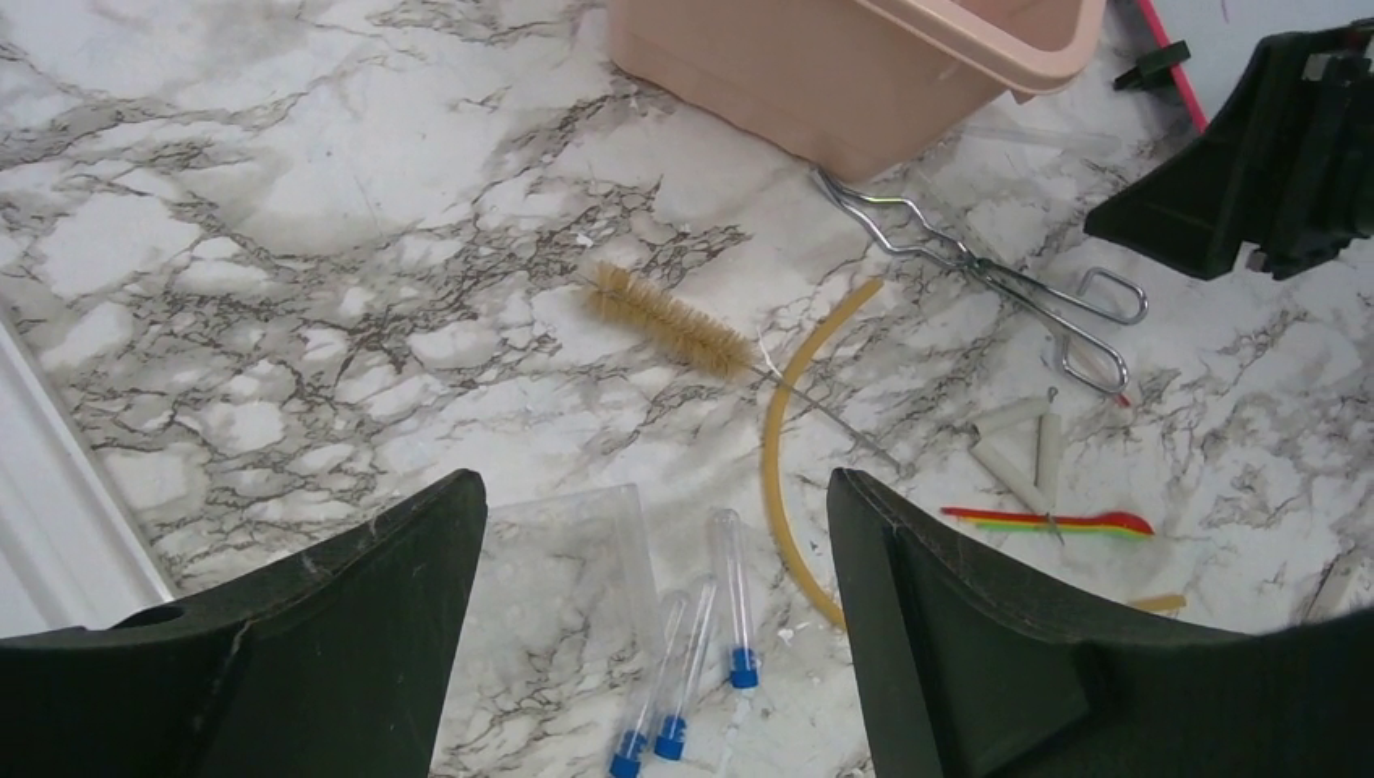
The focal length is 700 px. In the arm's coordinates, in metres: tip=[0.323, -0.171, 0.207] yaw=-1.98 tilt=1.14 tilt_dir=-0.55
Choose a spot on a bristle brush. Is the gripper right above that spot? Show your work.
Bristle brush: pixel (627, 300)
Going straight down, the gripper lands at: (559, 534)
Offset right in the picture ~ 0.026 m
Offset up in the picture ~ 0.109 m
Picture right, in the arm's axes = (cos(yaw), sin(yaw)) = (cos(-1.98), sin(-1.98)) = (-0.398, -0.917)
Picture up, in the arm's axes = (-sin(yaw), cos(yaw)) = (0.917, -0.398)
Move = offset right * picture right + offset up * picture up = 0.026 * (-0.398, -0.917) + 0.109 * (0.917, -0.398) = (0.090, -0.067) m
Target = tip + move = (0.323, -0.171) + (0.090, -0.067) = (0.413, -0.238) m
Distance to move = sqrt(0.090**2 + (-0.067)**2) = 0.112 m
Lined up (within 0.02 m)? 0.112 >= 0.02, so no
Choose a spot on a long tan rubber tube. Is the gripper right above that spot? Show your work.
Long tan rubber tube: pixel (861, 295)
Going straight down, the gripper lands at: (559, 534)
Offset right in the picture ~ 0.162 m
Offset up in the picture ~ 0.132 m
Picture right, in the arm's axes = (cos(yaw), sin(yaw)) = (cos(-1.98), sin(-1.98)) = (-0.398, -0.917)
Picture up, in the arm's axes = (-sin(yaw), cos(yaw)) = (0.917, -0.398)
Move = offset right * picture right + offset up * picture up = 0.162 * (-0.398, -0.917) + 0.132 * (0.917, -0.398) = (0.057, -0.201) m
Target = tip + move = (0.323, -0.171) + (0.057, -0.201) = (0.380, -0.372) m
Distance to move = sqrt(0.057**2 + (-0.201)**2) = 0.209 m
Lined up (within 0.02 m)? 0.209 >= 0.02, so no
